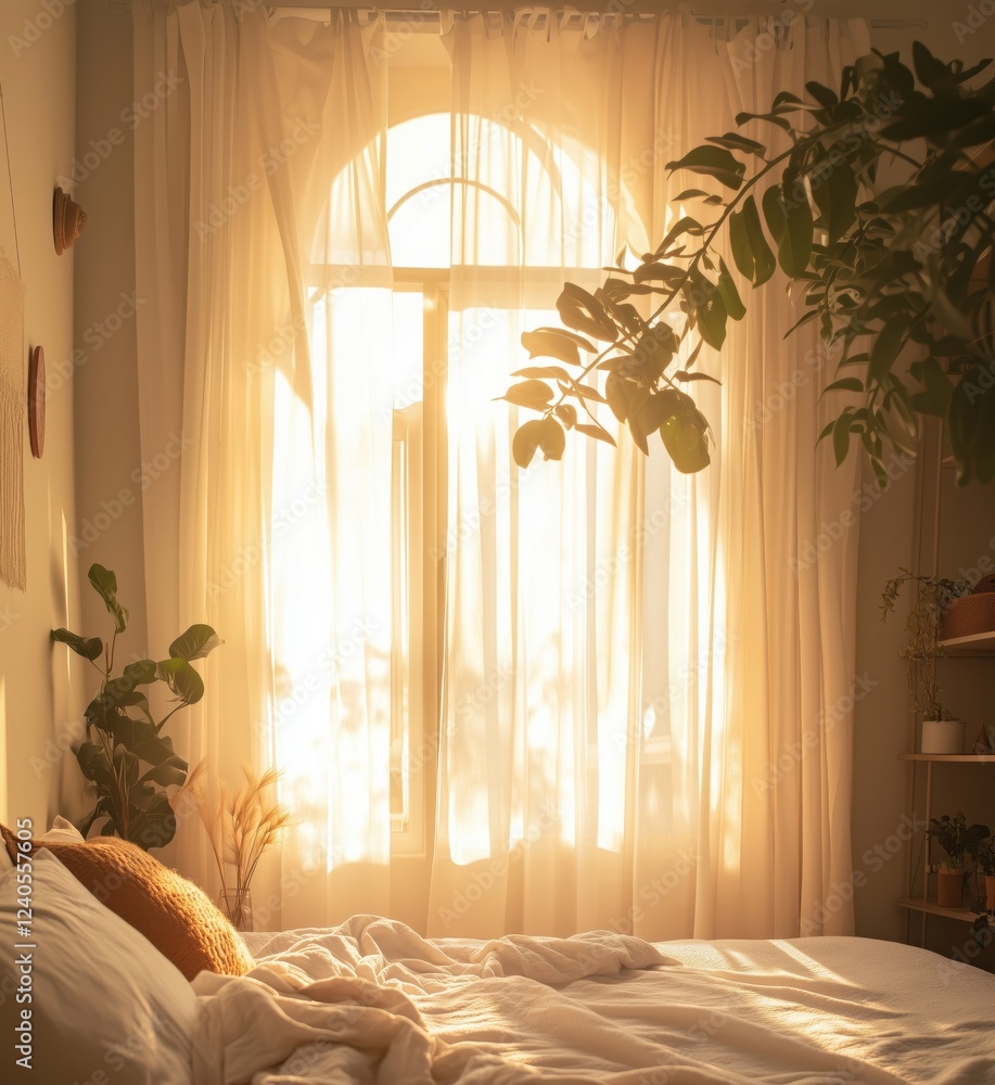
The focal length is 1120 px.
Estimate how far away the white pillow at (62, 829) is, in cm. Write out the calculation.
Opposite edges: (36, 839), (84, 841)
True span ≈ 9.8 cm
Span in pixels = √((84 − 36)² + (841 − 839)²) = 48 px
Distance = focal length × true span / span in pixels = 1120 × 9.8 / 48 = 228.7 cm
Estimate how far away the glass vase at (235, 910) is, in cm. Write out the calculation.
Opposite edges: (239, 890), (239, 930)
True span ≈ 12.4 cm
Span in pixels = 930 − 890 = 40 px
Distance = focal length × true span / span in pixels = 1120 × 12.4 / 40 = 347.2 cm
